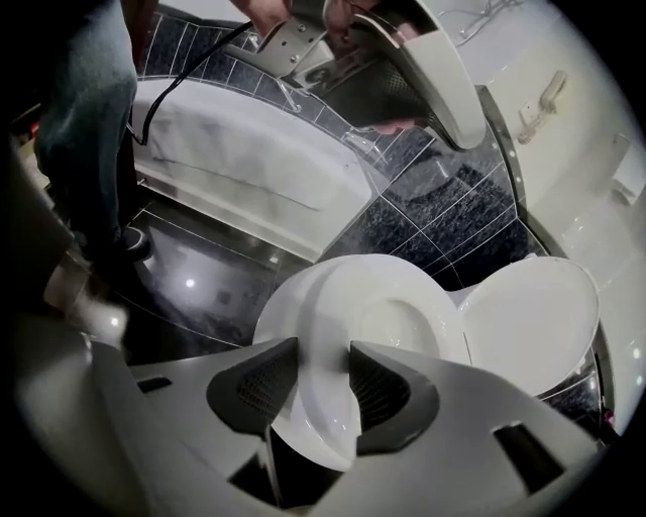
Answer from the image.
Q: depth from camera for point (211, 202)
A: about 48.4 centimeters
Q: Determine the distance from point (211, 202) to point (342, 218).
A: about 51.1 centimeters
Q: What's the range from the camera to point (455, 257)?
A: about 62.3 centimeters
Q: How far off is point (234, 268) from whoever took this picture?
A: about 49.3 centimeters
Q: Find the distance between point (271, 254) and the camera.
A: about 61.1 centimeters
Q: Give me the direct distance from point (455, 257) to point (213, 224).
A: about 111.2 centimeters
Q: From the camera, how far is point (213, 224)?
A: about 51.5 centimeters
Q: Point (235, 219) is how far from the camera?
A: about 54.4 centimeters
